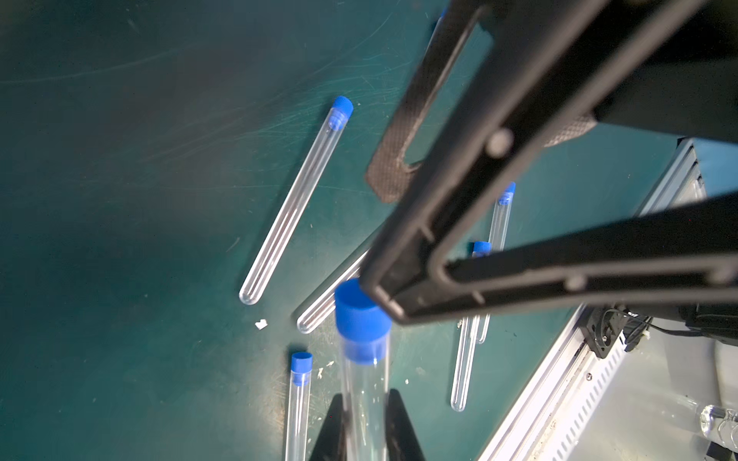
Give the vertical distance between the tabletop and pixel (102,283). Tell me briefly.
Its height is 0.000 m.
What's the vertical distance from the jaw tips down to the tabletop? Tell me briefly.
I'd estimate 0.115 m.
